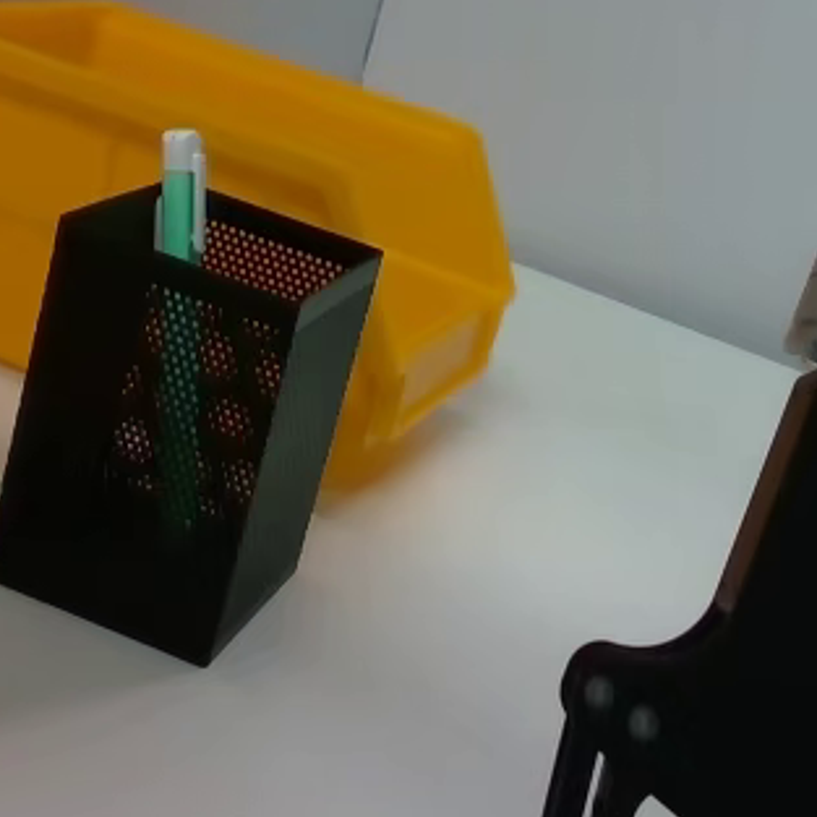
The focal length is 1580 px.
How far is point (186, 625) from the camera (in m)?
0.439
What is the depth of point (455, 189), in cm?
65.1
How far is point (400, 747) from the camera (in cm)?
43.2
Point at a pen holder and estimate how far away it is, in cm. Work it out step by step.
Position in the image: (181, 390)
Edges: (114, 628), (232, 200)
Span in pixels = √((232 − 114)² + (628 − 200)²) = 444 px
True span ≈ 13.1 cm
Distance from the camera = focal length × true span / span in pixels = 1580 × 13.1 / 444 = 46.6 cm
